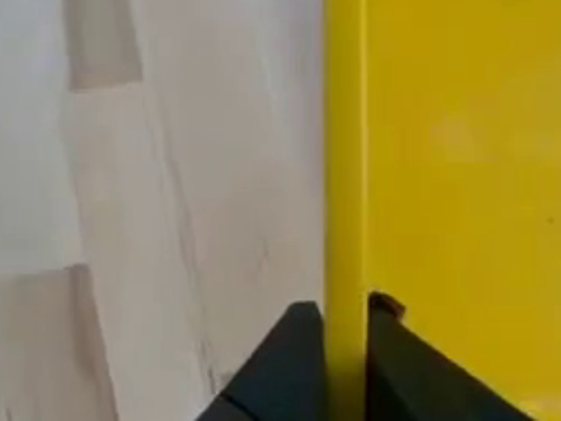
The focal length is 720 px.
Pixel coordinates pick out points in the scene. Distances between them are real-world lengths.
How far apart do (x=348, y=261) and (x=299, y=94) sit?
214mm

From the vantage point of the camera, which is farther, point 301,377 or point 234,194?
point 234,194

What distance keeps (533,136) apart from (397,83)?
0.043m

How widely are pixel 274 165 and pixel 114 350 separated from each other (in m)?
0.099

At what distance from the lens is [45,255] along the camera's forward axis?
0.291 meters

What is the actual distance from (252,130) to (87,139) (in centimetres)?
6.8

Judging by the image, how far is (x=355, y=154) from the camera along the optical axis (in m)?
0.093

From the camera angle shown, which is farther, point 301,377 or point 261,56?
point 261,56

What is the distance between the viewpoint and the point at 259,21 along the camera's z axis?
0.982ft

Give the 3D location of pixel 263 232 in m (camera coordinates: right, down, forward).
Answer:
(-0.007, 0.009, 0.295)

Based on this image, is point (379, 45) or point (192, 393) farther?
point (192, 393)

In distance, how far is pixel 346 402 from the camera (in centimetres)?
8.8

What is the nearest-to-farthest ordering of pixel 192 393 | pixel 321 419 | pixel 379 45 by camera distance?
pixel 321 419 → pixel 379 45 → pixel 192 393

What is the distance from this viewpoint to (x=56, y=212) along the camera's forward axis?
0.292m

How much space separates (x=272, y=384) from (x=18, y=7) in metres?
0.265

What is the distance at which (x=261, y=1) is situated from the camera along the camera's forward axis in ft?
0.984

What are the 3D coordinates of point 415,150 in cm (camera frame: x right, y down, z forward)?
(3.7, -1.6, 20.0)

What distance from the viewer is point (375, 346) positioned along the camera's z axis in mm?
89

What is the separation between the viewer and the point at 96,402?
28.9 cm

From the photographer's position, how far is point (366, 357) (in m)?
0.087

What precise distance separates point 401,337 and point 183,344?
8.28 inches

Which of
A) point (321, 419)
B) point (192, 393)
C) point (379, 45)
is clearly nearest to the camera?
point (321, 419)

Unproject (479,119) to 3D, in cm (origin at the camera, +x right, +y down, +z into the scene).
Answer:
(5.5, -2.5, 20.2)
